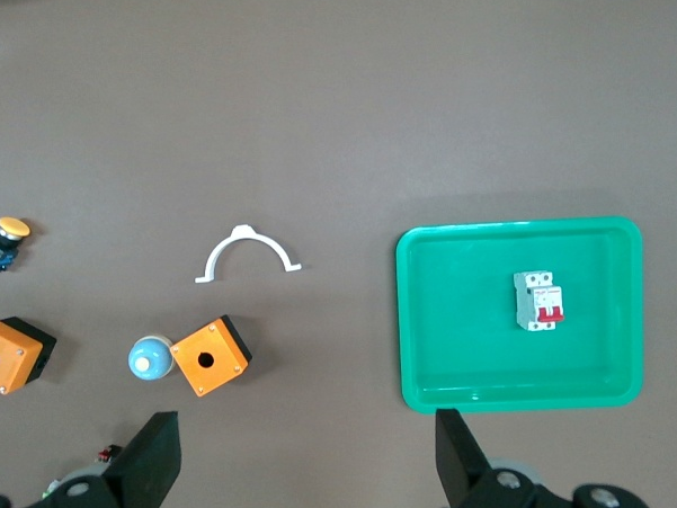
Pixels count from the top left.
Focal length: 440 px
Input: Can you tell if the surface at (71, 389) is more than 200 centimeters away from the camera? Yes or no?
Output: No.
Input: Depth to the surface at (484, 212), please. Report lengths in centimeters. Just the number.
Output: 61.9
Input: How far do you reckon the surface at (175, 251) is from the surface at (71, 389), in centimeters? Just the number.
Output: 26.8
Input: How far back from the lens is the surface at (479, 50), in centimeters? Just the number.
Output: 60.5
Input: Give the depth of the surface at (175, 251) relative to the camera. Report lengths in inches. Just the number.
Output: 25.0
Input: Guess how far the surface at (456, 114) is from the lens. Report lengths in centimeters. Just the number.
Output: 61.1
